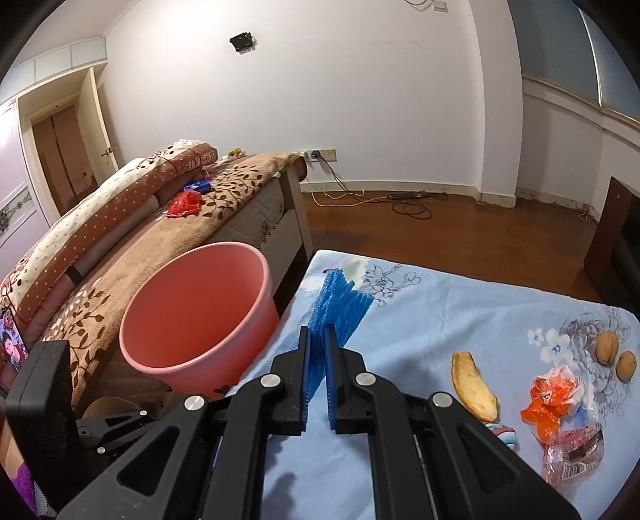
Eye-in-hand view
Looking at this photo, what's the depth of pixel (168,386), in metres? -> About 0.403 metres.
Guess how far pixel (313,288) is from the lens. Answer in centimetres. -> It's about 28.9 centimetres away.
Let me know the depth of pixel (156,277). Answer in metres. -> Close to 0.324 metres.
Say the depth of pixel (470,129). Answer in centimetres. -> It's about 113.8 centimetres away.
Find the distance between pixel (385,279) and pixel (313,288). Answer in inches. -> Roughly 3.3 inches in a straight line.
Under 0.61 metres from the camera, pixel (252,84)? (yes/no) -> no
